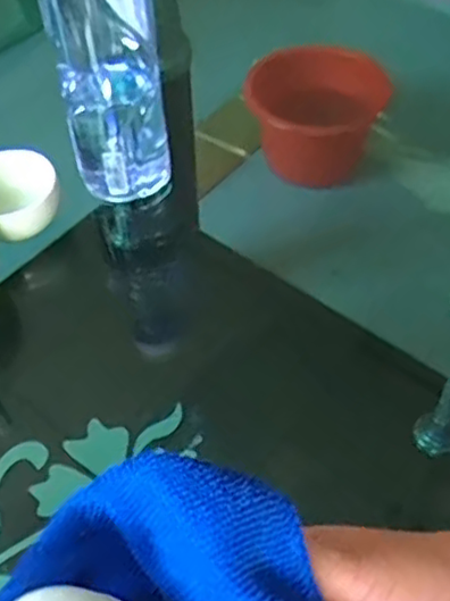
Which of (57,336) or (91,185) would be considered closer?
(91,185)

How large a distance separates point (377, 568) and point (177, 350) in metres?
0.443

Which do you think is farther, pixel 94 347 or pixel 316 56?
pixel 316 56

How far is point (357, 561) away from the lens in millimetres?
228

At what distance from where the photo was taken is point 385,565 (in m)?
0.231

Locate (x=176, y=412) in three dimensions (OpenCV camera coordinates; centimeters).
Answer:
(-3.5, 8.1, 53.1)

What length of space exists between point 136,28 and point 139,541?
284mm

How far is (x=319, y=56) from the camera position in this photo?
940 mm

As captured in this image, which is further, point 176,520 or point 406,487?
point 406,487

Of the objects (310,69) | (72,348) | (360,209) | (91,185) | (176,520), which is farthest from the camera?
(360,209)

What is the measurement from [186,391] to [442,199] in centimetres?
64.7

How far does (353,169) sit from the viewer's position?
100.1 cm

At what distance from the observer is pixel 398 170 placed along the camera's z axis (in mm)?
1130

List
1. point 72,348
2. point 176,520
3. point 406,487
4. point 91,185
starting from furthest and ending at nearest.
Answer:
1. point 72,348
2. point 406,487
3. point 91,185
4. point 176,520

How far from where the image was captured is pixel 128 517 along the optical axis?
221 millimetres

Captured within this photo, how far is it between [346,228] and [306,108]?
200 millimetres

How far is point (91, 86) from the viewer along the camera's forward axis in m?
0.404

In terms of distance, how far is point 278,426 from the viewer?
66.1 cm

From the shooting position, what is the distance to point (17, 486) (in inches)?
19.64

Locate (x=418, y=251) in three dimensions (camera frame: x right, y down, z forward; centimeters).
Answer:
(27.4, -7.0, 103.5)

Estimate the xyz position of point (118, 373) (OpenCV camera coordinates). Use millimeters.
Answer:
(-101, 69, 694)

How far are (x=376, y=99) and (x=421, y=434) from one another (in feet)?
1.966

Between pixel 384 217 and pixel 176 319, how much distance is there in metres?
0.482
